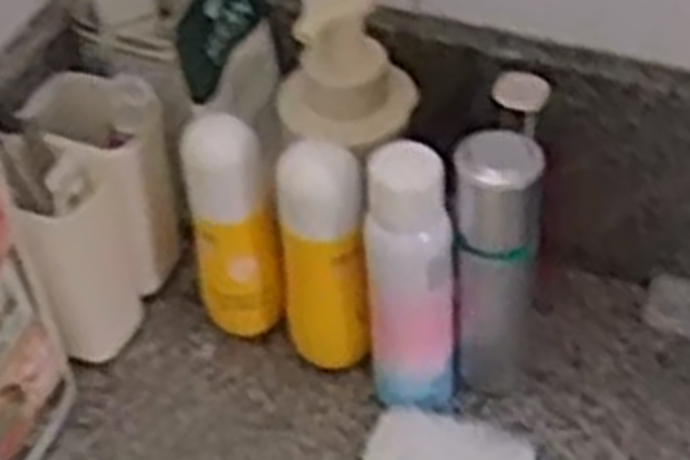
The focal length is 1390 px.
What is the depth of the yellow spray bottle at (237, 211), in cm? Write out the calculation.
Opposite edges: (217, 111), (250, 340)
Actual size: about 12.8 cm
Size in the image = sqrt((250 - 217)^2 + (340 - 111)^2) = 231 px
Depth = focal length * actual size / size in the image = 1390 * 12.8 / 231 = 77.0 cm
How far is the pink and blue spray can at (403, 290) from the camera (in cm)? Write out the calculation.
Opposite edges: (404, 139), (418, 408)
Actual size: about 14.3 cm
Size in the image = sqrt((418 - 404)^2 + (408 - 139)^2) = 269 px
Depth = focal length * actual size / size in the image = 1390 * 14.3 / 269 = 73.9 cm
